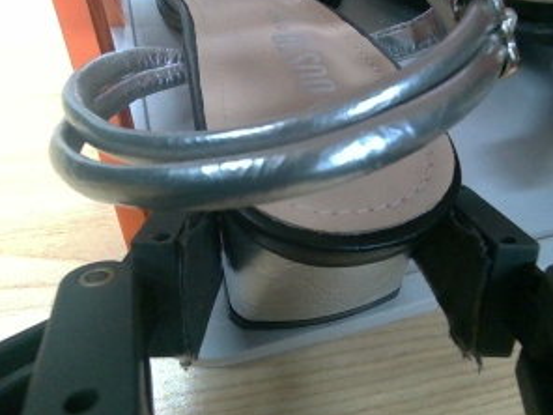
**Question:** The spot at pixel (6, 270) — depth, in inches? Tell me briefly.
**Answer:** Roughly 5.0 inches.

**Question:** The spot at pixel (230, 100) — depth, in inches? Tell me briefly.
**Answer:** Roughly 3.1 inches.

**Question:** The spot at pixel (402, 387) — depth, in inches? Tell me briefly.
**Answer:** Roughly 4.6 inches.

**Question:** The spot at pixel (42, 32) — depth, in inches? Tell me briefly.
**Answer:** Roughly 7.2 inches.

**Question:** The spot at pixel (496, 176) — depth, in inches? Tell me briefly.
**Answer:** Roughly 5.7 inches.

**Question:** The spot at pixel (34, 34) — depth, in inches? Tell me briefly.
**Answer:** Roughly 7.1 inches.

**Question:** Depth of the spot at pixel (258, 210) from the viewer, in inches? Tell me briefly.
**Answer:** 2.6 inches from the camera.

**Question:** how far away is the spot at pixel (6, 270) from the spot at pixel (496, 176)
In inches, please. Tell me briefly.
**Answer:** It comes to 6.6 inches.

